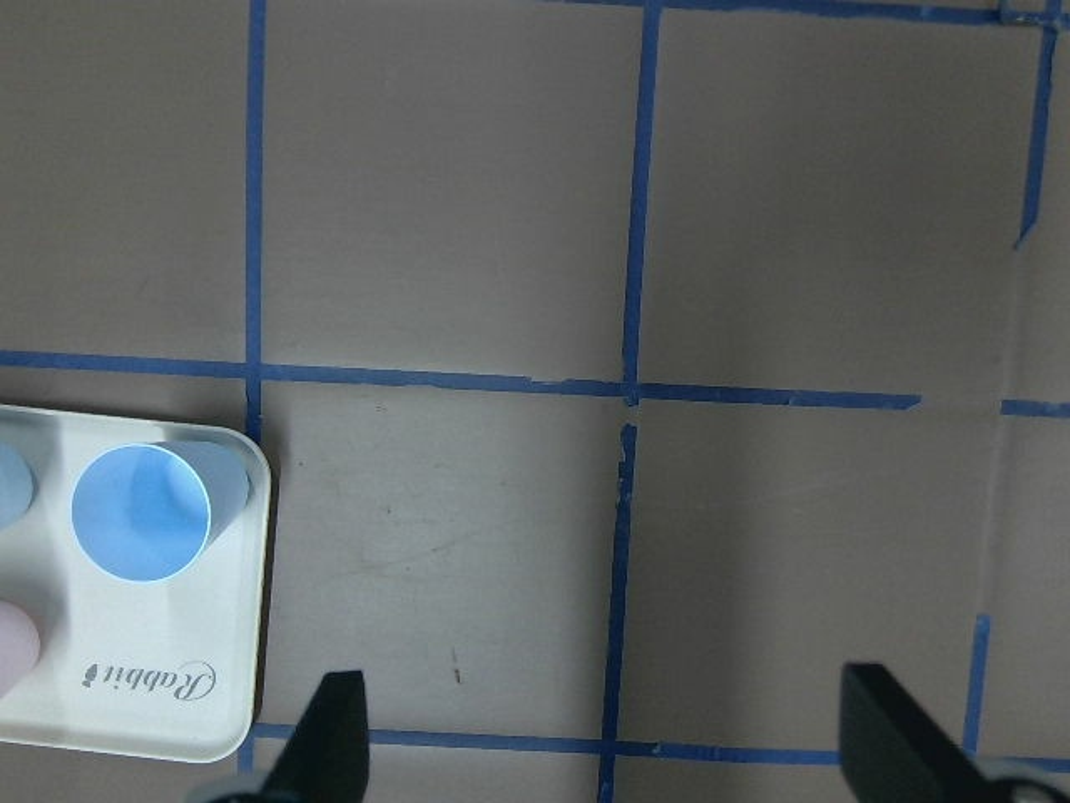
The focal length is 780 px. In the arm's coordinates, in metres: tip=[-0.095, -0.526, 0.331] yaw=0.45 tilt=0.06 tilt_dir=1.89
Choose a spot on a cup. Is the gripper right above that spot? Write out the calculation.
Cup: at (154, 502)
Going straight down, the gripper lands at: (559, 466)
Gap right in the picture ≈ -0.251 m
Gap up in the picture ≈ -0.013 m
Picture right, in the arm's axes = (cos(yaw), sin(yaw)) = (cos(0.45), sin(0.45)) = (0.900, 0.435)
Picture up, in the arm's axes = (-sin(yaw), cos(yaw)) = (-0.435, 0.900)
Move = gap right × picture right + gap up × picture up = -0.251 × (0.900, 0.435) + (-0.013) × (-0.435, 0.900) = (-0.220, -0.121) m
Target = tip + move = (-0.095, -0.526) + (-0.220, -0.121) = (-0.315, -0.647) m
Length of the move = √((-0.220)² + (-0.121)²) = 0.251 m
Lined up (within 0.02 m)? 0.251 ≥ 0.02, so no
